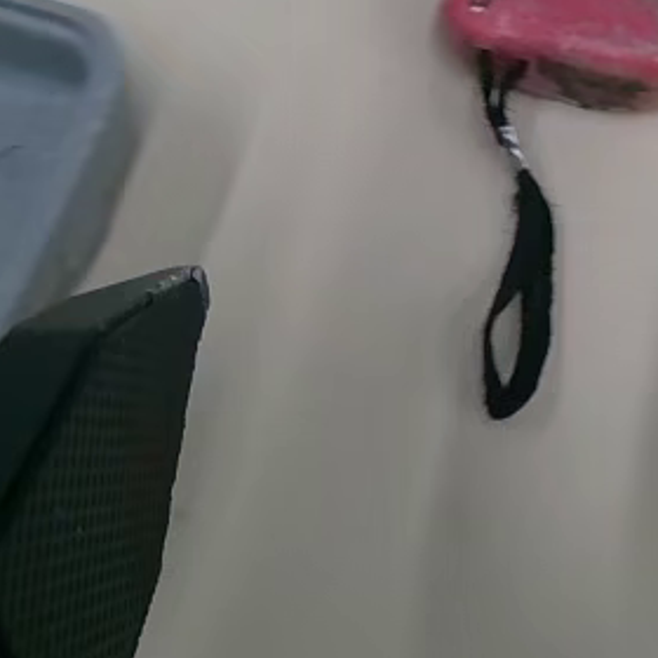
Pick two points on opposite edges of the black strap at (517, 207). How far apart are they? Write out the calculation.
Actual size: about 6.4 cm
Endpoints: (516, 61), (519, 409)
Apparent size = sqrt((519 - 516)^2 + (409 - 61)^2) = 348 px
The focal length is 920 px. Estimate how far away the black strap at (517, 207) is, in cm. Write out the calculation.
Distance from the camera = focal length * actual size / apparent size = 920 * 6.4 / 348 = 16.9 cm
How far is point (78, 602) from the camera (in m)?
0.068
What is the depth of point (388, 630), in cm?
13.6
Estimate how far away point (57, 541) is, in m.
0.065
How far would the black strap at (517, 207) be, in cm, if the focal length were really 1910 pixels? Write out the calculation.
Distance from the camera = focal length * actual size / apparent size = 1910 * 6.4 / 348 = 35.1 cm
